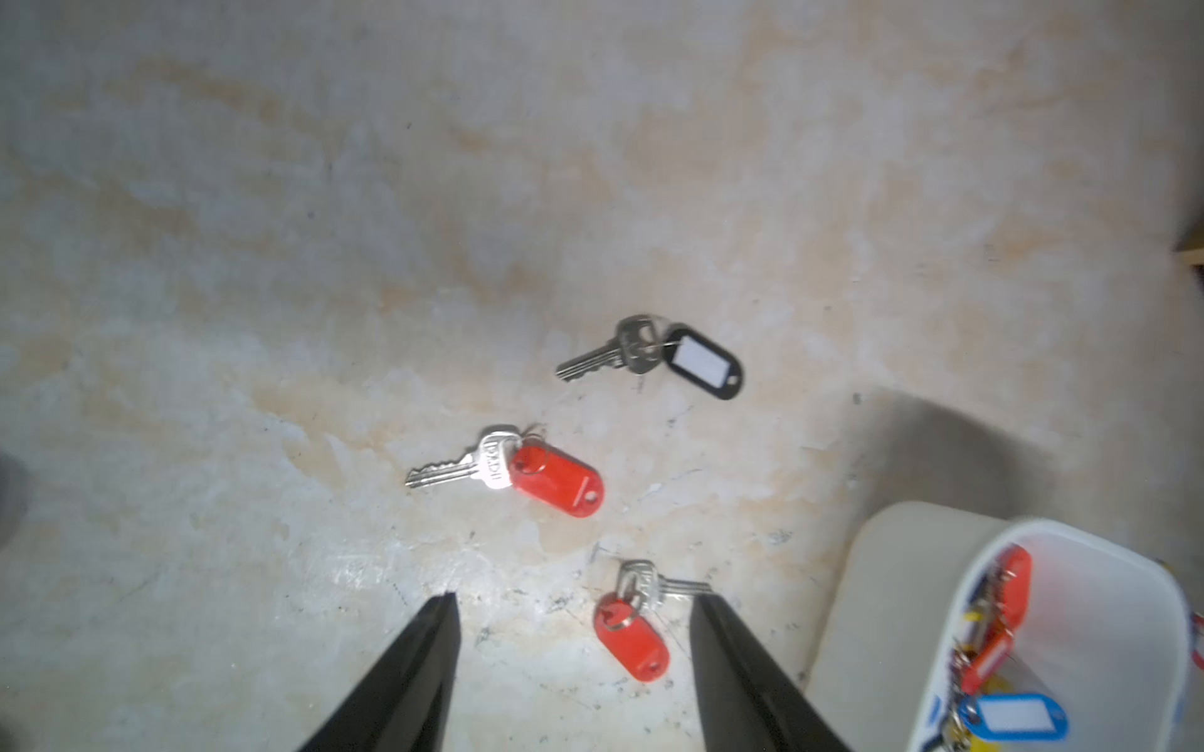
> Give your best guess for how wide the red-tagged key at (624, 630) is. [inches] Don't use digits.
One inch
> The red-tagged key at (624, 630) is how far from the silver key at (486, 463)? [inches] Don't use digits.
Four inches
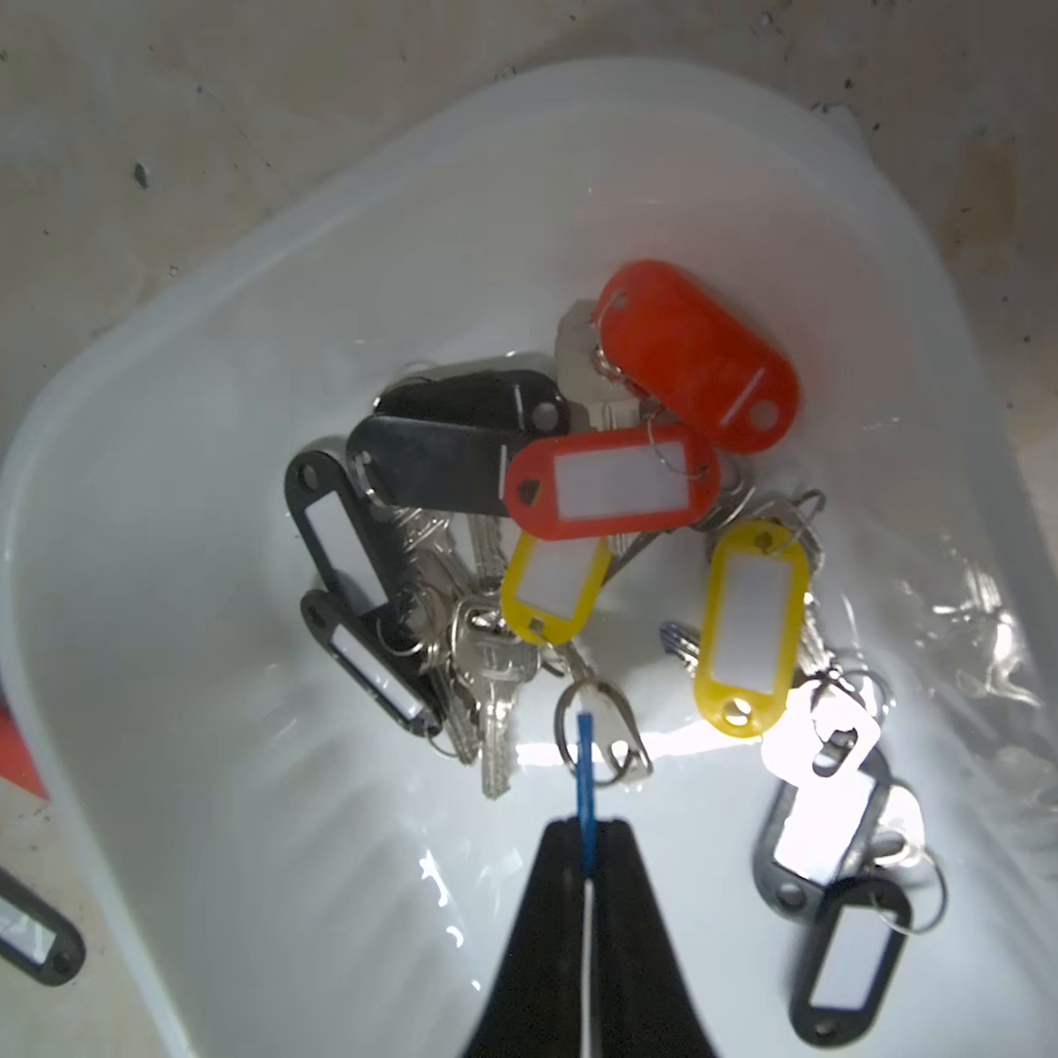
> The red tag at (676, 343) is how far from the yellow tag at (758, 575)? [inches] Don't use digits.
Two inches
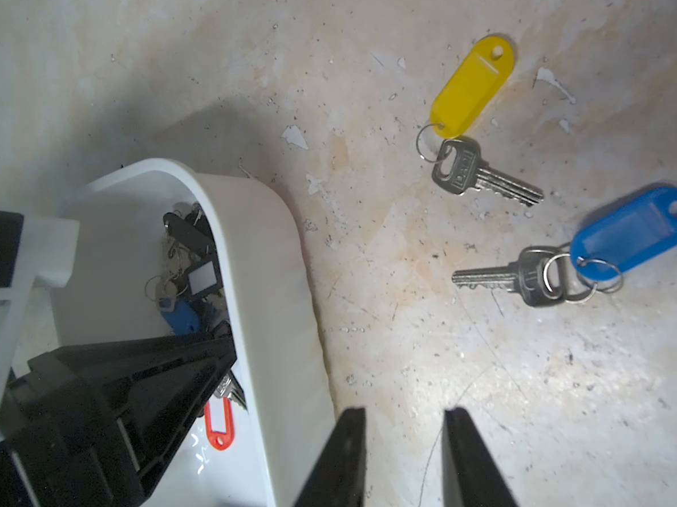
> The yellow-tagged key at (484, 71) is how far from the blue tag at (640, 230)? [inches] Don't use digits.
Four inches
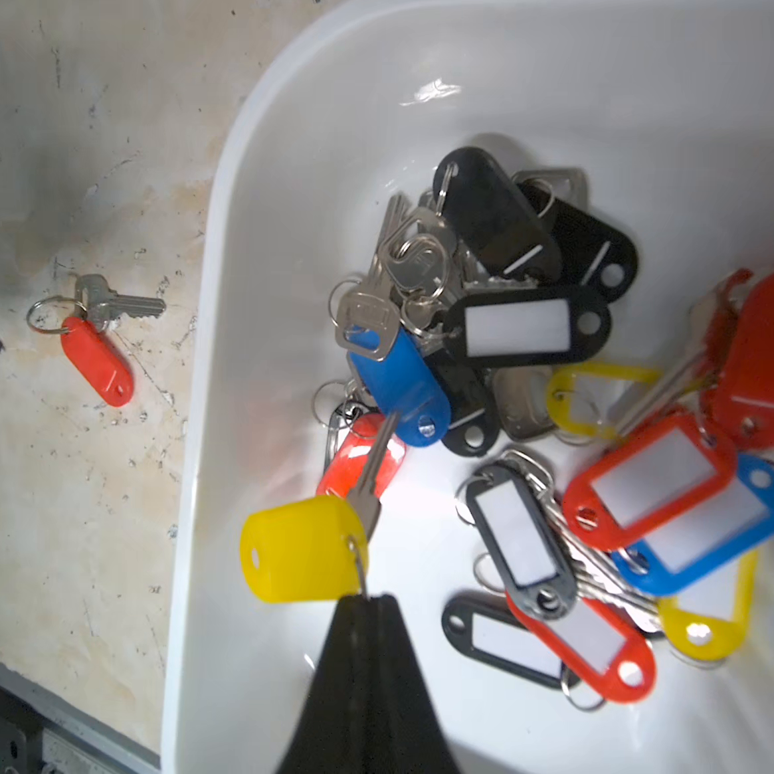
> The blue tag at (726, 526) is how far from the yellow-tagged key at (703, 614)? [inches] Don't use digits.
One inch
